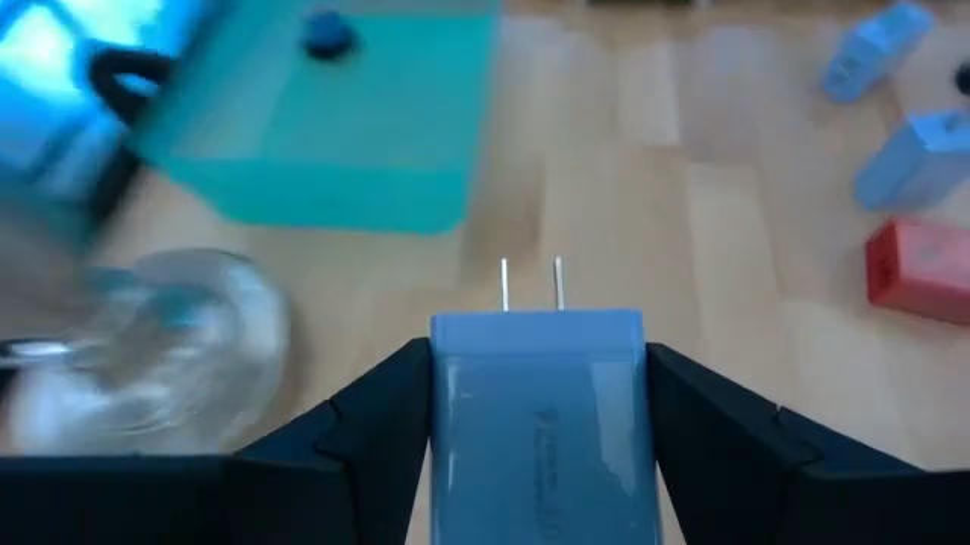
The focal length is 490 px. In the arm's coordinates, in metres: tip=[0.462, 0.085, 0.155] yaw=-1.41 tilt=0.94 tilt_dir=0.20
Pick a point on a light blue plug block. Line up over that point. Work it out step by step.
Light blue plug block: at (540, 424)
Going straight down, the gripper lands at: (534, 363)
Error right in the picture ~ 0.000 m
Error up in the picture ~ -0.016 m
Picture right, in the arm's axes = (cos(yaw), sin(yaw)) = (cos(-1.41), sin(-1.41)) = (0.160, -0.987)
Picture up, in the arm's axes = (-sin(yaw), cos(yaw)) = (0.987, 0.160)
Move = error right * picture right + error up * picture up = 0.000 * (0.160, -0.987) + (-0.016) * (0.987, 0.160) = (-0.016, -0.003) m
New position = tip + move = (0.462, 0.085) + (-0.016, -0.003) = (0.446, 0.082) m
Distance to move = sqrt((-0.016)**2 + (-0.003)**2) = 0.016 m
Lined up already (within 0.02 m)? 0.016 < 0.02, so yes
